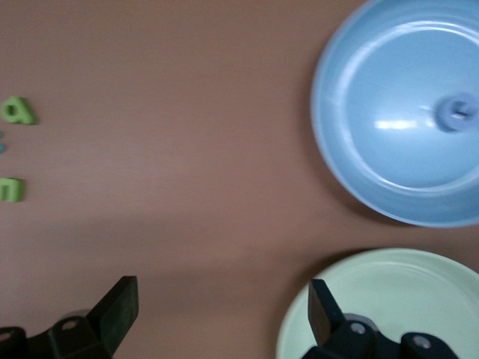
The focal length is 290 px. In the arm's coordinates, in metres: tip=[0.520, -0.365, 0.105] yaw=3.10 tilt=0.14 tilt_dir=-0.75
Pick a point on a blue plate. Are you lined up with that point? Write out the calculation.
Blue plate: pixel (394, 101)
Where the gripper would land: (243, 248)
Gap right in the image: about 0.137 m
Gap up in the image: about 0.132 m
Image right, in the arm's axes = (cos(yaw), sin(yaw)) = (cos(3.10), sin(3.10)) = (-0.999, 0.042)
Image up, in the arm's axes = (-sin(yaw), cos(yaw)) = (-0.042, -0.999)
Move = gap right * image right + gap up * image up = 0.137 * (-0.999, 0.042) + 0.132 * (-0.042, -0.999) = (-0.142, -0.126) m
Target = tip + move = (0.520, -0.365) + (-0.142, -0.126) = (0.378, -0.491) m
Length of the move = sqrt((-0.142)^2 + (-0.126)^2) = 0.190 m
Lined up (within 0.02 m)? 0.190 >= 0.02, so no
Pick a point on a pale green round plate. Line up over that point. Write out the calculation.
Pale green round plate: pixel (408, 289)
Where the gripper would land: (243, 248)
Gap right in the image: about 0.145 m
Gap up in the image: about -0.034 m
Image right, in the arm's axes = (cos(yaw), sin(yaw)) = (cos(3.10), sin(3.10)) = (-0.999, 0.042)
Image up, in the arm's axes = (-sin(yaw), cos(yaw)) = (-0.042, -0.999)
Move = gap right * image right + gap up * image up = 0.145 * (-0.999, 0.042) + (-0.034) * (-0.042, -0.999) = (-0.143, 0.040) m
Target = tip + move = (0.520, -0.365) + (-0.143, 0.040) = (0.377, -0.325) m
Length of the move = sqrt((-0.143)^2 + 0.040^2) = 0.148 m
Lined up before the move (within 0.02 m)? 0.148 >= 0.02, so no
